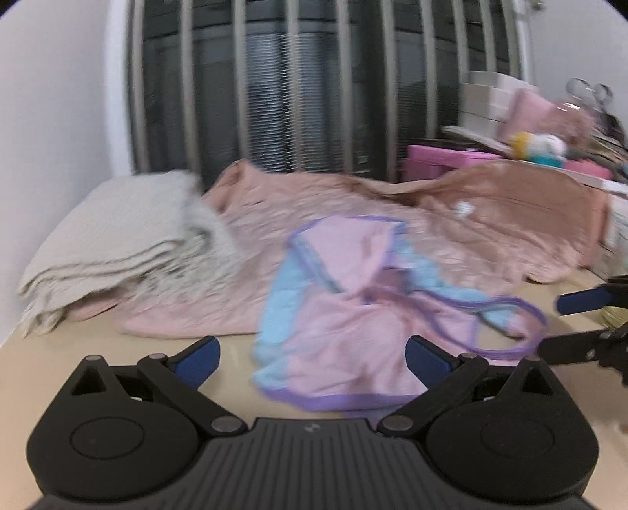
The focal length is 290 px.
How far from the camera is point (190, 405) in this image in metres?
0.06

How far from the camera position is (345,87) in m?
0.66

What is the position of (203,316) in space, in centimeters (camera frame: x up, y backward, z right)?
(-5.1, -28.5, -11.4)

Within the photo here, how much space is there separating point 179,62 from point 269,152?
0.38 metres

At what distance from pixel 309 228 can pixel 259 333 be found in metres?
0.27

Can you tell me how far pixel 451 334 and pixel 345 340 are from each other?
0.10 meters

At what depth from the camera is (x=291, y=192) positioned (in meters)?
0.73

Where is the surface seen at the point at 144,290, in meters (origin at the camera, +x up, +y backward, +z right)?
(-0.027, -0.304, -0.200)

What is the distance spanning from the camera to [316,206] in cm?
62.8

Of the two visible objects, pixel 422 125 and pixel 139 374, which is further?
pixel 422 125

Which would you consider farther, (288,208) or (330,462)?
(288,208)

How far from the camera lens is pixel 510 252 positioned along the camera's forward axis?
0.33m

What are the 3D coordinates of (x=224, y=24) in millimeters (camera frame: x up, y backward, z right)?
(656, -565, -242)

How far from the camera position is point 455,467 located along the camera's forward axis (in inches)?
1.64

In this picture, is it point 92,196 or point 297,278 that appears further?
point 92,196

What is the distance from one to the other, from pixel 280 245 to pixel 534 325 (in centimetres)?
36.0

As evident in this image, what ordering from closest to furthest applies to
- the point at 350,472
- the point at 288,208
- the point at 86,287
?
the point at 350,472 → the point at 86,287 → the point at 288,208

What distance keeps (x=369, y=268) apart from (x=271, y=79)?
0.63 m

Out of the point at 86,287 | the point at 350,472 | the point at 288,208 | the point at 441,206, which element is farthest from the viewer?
the point at 288,208

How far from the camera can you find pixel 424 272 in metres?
0.32

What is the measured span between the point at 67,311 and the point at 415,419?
0.42 metres

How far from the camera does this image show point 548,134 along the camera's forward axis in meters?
0.41

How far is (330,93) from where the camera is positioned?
74.1 cm
